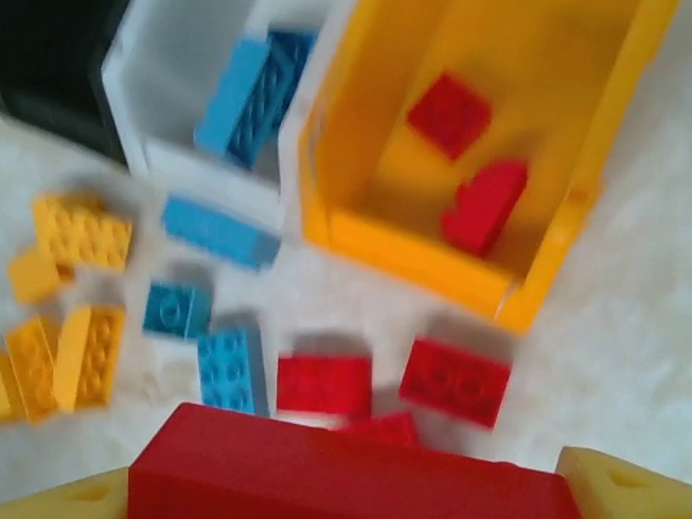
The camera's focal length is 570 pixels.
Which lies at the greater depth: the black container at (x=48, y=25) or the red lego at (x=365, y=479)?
black container
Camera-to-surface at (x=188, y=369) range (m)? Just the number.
0.340
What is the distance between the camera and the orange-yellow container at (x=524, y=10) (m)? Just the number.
0.306
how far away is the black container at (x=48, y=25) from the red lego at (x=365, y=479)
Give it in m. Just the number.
0.393
